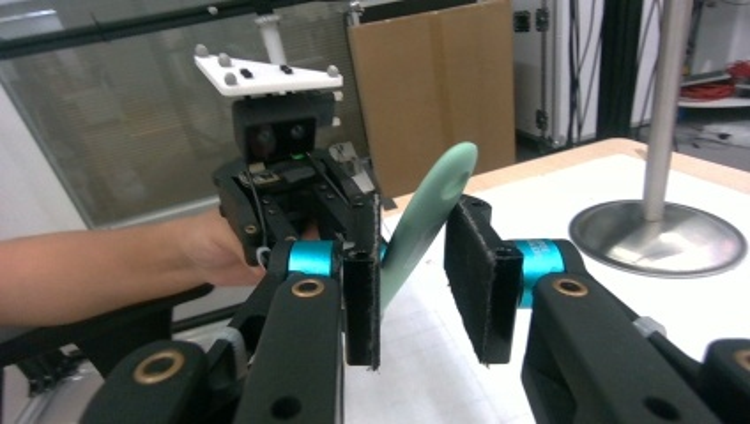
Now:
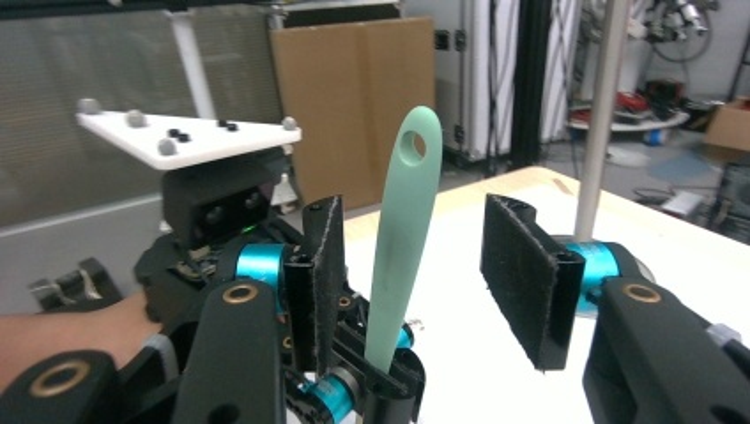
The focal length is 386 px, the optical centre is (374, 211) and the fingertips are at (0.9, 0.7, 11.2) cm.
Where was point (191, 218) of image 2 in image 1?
[246, 137]
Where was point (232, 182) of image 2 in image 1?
[280, 113]
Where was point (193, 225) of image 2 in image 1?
[248, 143]
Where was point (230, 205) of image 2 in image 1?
[279, 134]
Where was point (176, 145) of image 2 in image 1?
[237, 78]
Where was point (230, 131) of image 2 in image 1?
[286, 74]
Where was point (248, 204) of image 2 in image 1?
[294, 134]
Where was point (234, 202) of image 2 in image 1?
[283, 132]
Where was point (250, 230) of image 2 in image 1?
[298, 159]
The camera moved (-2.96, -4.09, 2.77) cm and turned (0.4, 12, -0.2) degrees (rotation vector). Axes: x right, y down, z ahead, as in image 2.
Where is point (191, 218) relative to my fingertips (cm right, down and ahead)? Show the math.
Match in image 1: (246, 137)
Lens distortion: small
Corrected for the turn = (246, 137) rotated by (-0.4, -12, 0.2) degrees = (149, 132)
Shift in y = 132 - 218 = -86 px
Pixels from centre = 132 - 211 = -79 px
Depth = (focal length · move down - pixels from centre · move ahead) / shift = (386 · (-4.09) - (-79) · 2.77) / (-86) = (-1578.74 - (-218.83)) / (-86) = -1359.91 / (-86) = 15.8 cm
Right of the camera = (x - centre x) · depth / focal length = (191 - 374) · 15.8 / 386 = -7.5 cm
Down from the camera = (y - centre y) · depth / focal length = (218 - 211) · 15.8 / 386 = 0.3 cm
Offset = (right, down, depth) - fingertips = (-7.5, 0.3, 15.8) - (0.9, 0.7, 11.2) = (-8.4, -0.4, 4.6) cm
Between the fingers? no
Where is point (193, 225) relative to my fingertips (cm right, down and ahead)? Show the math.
Match in image 1: (248, 143)
Lens distortion: small
Corrected for the turn = (248, 143) rotated by (-0.4, -12, 0.2) degrees = (151, 139)
Shift in y = 139 - 225 = -86 px
Pixels from centre = 139 - 211 = -72 px
Depth = (focal length · move down - pixels from centre · move ahead) / shift = (386 · (-4.09) - (-72) · 2.77) / (-86) = (-1578.74 - (-199.44)) / (-86) = -1379.3 / (-86) = 16.0 cm
Right of the camera = (x - centre x) · depth / focal length = (193 - 374) · 16.0 / 386 = -7.5 cm
Down from the camera = (y - centre y) · depth / focal length = (225 - 211) · 16.0 / 386 = 0.6 cm
Offset = (right, down, depth) - fingertips = (-7.5, 0.6, 16.0) - (0.9, 0.7, 11.2) = (-8.4, -0.1, 4.8) cm
Between the fingers? no
